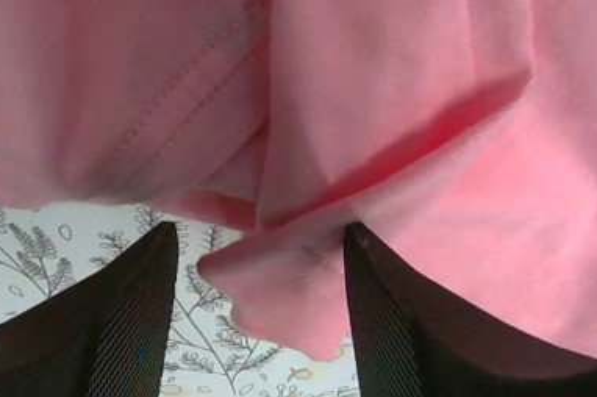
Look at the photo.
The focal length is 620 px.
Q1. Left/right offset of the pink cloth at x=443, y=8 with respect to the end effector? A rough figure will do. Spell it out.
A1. Right by three centimetres.

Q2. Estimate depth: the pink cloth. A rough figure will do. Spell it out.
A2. Ten centimetres.

